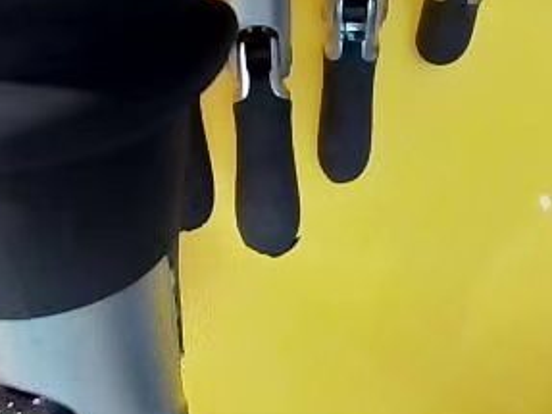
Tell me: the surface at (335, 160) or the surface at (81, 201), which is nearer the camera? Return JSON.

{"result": "surface at (81, 201)"}

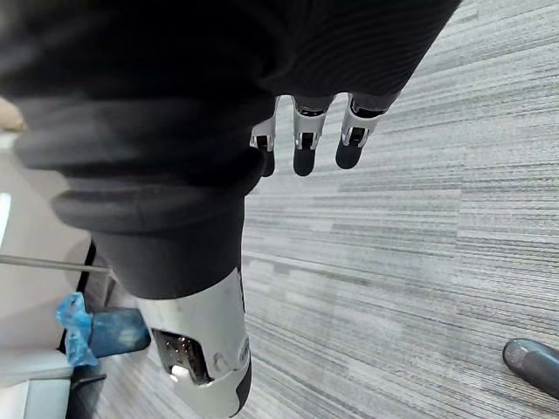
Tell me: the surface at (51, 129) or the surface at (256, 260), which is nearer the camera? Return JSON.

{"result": "surface at (51, 129)"}

